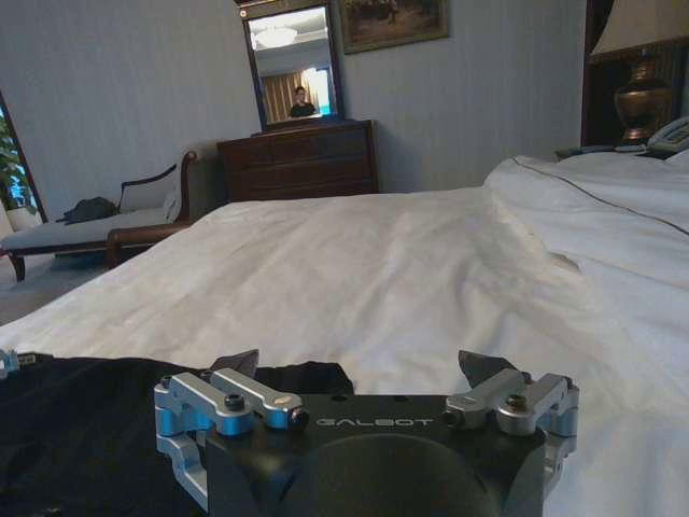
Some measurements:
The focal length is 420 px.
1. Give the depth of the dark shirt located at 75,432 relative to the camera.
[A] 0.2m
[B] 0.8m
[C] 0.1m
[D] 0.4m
D
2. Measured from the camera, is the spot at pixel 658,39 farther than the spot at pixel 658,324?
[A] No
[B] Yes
B
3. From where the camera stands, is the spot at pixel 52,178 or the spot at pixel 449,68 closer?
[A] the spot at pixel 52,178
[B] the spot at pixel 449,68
B
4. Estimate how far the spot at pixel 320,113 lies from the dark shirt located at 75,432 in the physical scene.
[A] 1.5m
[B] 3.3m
B
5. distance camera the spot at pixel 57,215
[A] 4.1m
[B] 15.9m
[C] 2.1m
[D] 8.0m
A
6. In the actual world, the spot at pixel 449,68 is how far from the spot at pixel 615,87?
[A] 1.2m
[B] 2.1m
A
